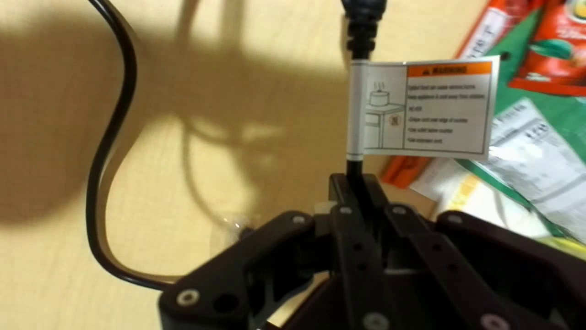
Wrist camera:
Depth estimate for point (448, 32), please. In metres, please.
About 0.249 metres

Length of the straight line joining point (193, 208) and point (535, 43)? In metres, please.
About 0.282 metres

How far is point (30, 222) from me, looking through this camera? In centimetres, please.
About 28.3 centimetres

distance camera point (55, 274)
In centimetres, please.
About 30.7 centimetres

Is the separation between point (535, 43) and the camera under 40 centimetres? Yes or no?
Yes

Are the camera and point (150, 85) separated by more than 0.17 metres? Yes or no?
Yes

